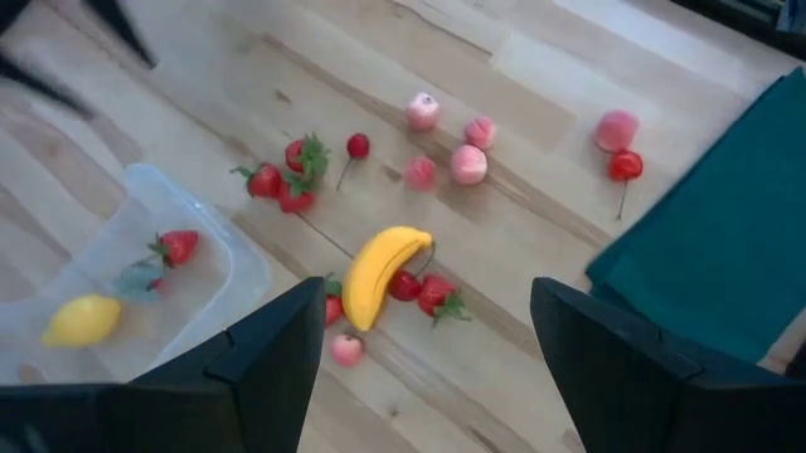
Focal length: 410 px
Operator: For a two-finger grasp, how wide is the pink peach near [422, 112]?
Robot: 2.9 cm
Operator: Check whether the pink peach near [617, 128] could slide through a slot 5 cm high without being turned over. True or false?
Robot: True
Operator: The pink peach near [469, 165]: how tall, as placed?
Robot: 2.7 cm
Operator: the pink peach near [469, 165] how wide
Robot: 2.9 cm
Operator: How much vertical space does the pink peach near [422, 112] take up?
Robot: 2.5 cm
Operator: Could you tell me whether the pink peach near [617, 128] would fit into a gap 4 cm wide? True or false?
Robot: True
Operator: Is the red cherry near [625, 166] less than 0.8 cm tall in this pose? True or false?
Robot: False
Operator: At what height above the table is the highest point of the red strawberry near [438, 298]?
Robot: 2.8 cm
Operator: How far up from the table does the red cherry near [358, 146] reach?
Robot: 2.1 cm
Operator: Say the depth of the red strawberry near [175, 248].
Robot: 37.8 cm
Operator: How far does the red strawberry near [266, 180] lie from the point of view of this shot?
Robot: 36.9 cm
